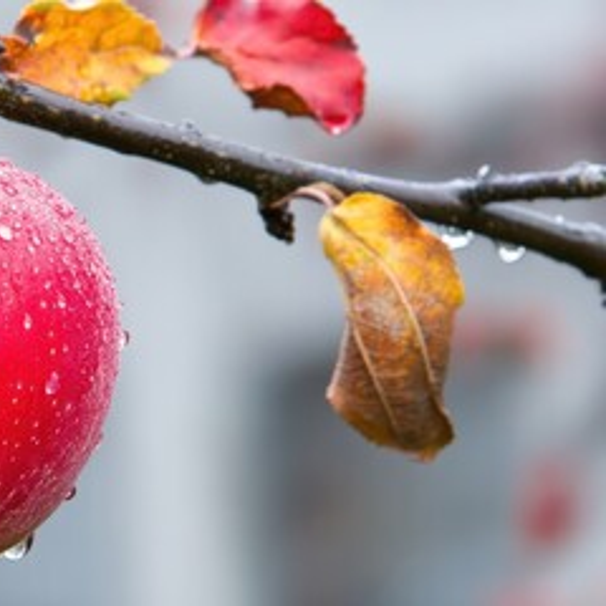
The distance between the lens and the orange leaf at (392, 324) is 51.2 centimetres.
The distance from the camera to the spot at (314, 41) is 54.5 centimetres.
From the lens, the spot at (342, 225) is about 51.0 centimetres away.
Measured from the camera, the spot at (36, 84) is 51.0 centimetres away.
In camera coordinates, the spot at (54, 261) has a depth of 50.7 centimetres.
